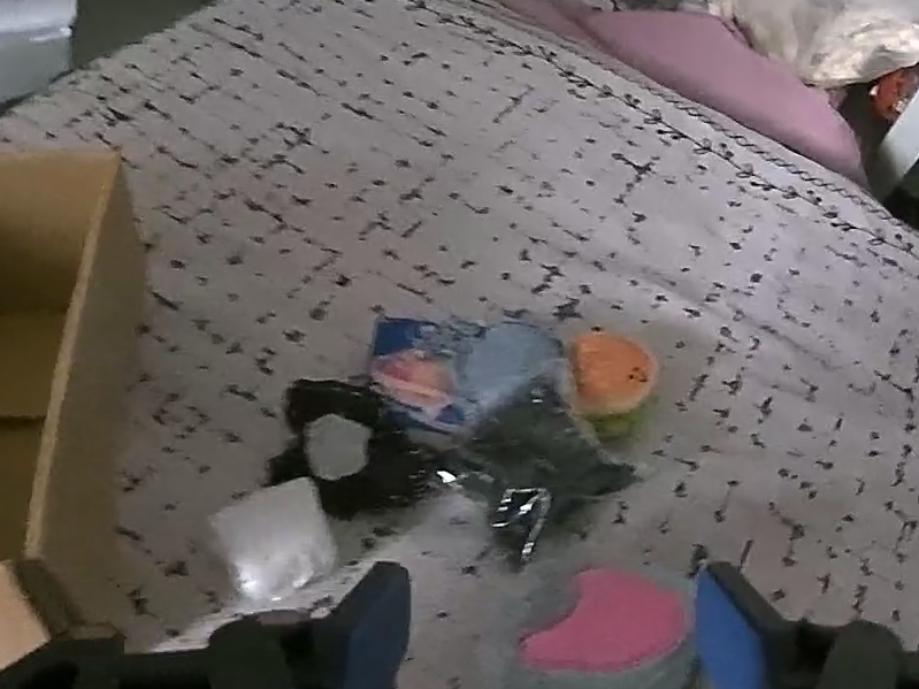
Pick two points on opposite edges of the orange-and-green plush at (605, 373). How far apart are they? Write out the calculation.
Actual size ≈ 4.8 cm
Edge pixels: (571, 339), (641, 409)
Size in pixels = sqrt((641 - 571)^2 + (409 - 339)^2) = 99 px
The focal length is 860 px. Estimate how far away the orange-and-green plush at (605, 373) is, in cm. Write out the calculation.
Distance from the camera = focal length * actual size / size in pixels = 860 * 4.8 / 99 = 41.7 cm
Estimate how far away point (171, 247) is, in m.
0.411
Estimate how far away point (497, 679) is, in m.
0.256
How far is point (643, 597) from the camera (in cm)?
26.8
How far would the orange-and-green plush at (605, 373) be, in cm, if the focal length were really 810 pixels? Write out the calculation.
Distance from the camera = focal length * actual size / size in pixels = 810 * 4.8 / 99 = 39.3 cm
